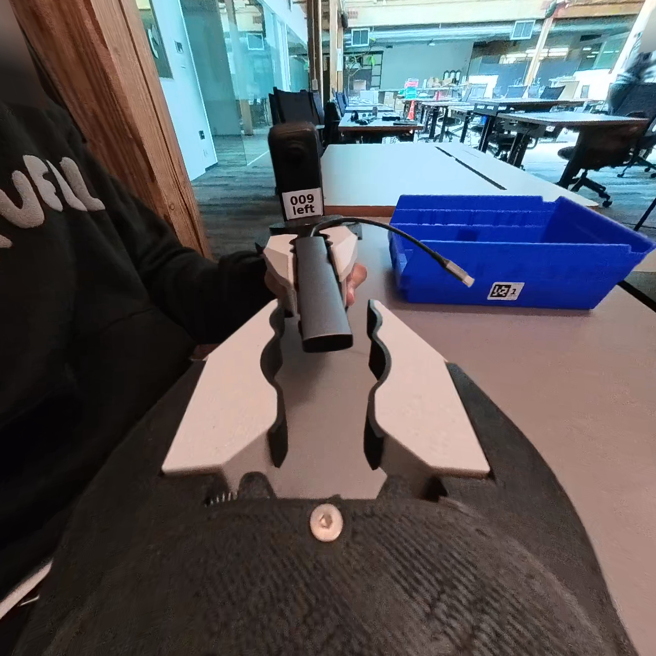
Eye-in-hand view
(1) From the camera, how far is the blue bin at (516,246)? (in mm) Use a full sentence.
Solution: Looking through the camera, the blue bin at (516,246) is about 346 mm away.
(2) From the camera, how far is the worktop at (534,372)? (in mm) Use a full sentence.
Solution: Looking through the camera, the worktop at (534,372) is about 320 mm away.
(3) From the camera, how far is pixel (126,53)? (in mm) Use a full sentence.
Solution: Looking through the camera, pixel (126,53) is about 570 mm away.
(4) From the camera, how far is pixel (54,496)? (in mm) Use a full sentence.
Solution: Looking through the camera, pixel (54,496) is about 235 mm away.
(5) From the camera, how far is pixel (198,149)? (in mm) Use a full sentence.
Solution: Looking through the camera, pixel (198,149) is about 4391 mm away.
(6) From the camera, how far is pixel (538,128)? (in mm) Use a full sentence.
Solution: Looking through the camera, pixel (538,128) is about 2658 mm away.
